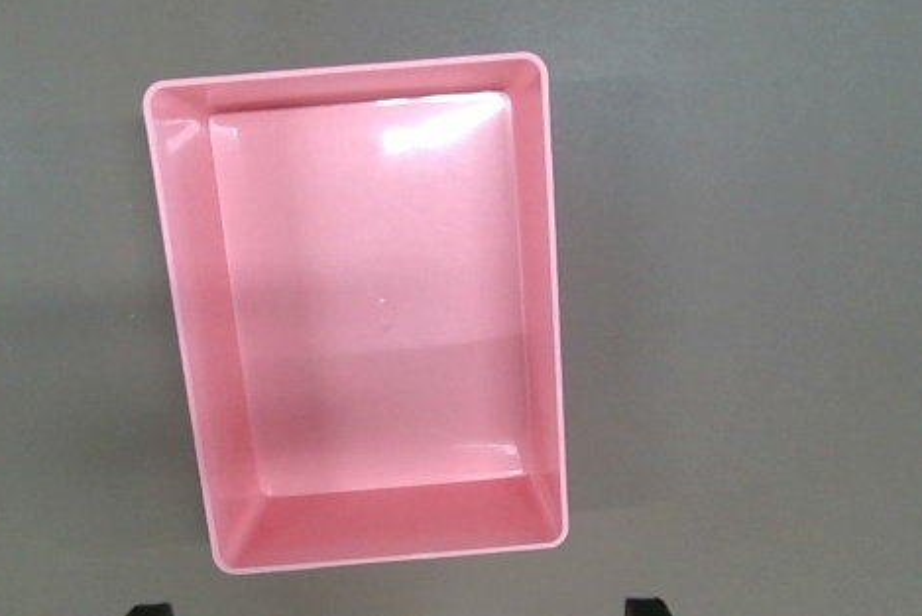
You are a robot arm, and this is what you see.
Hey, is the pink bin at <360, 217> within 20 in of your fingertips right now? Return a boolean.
True
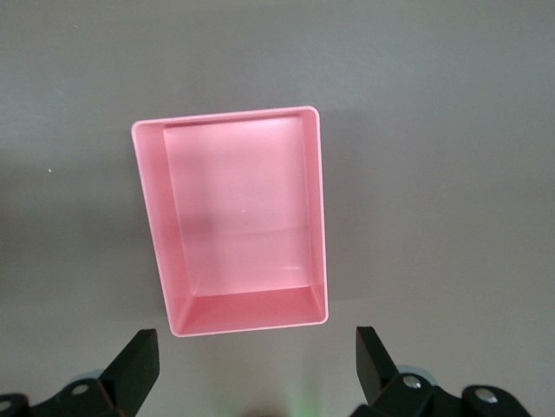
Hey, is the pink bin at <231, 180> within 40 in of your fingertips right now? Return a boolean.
True
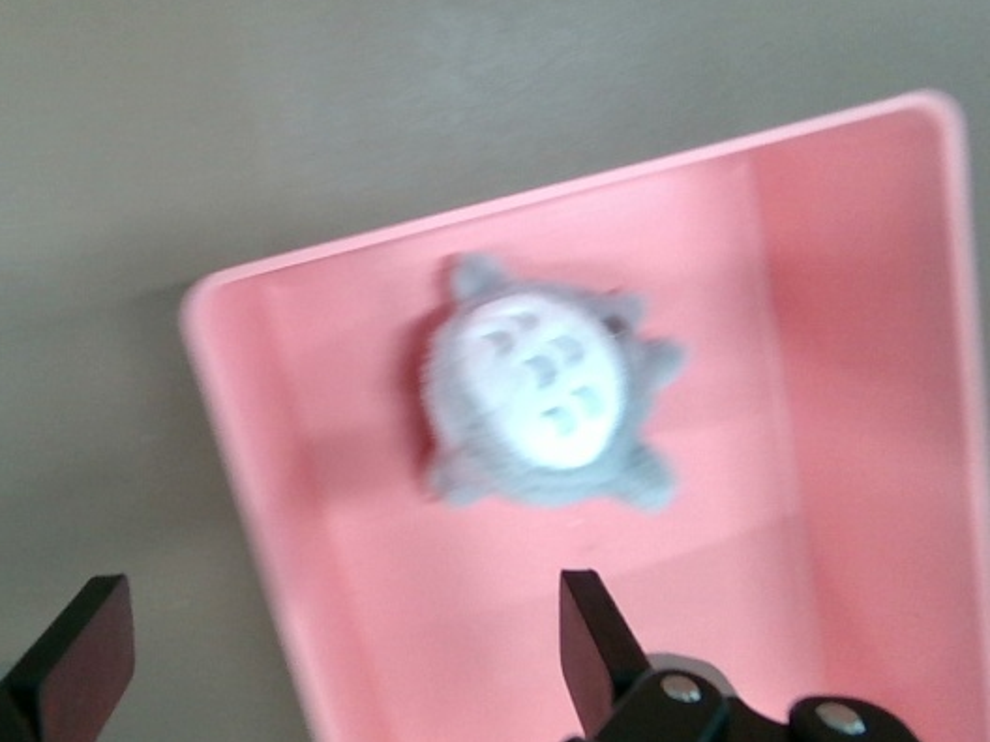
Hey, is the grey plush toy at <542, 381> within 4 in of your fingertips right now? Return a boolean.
False
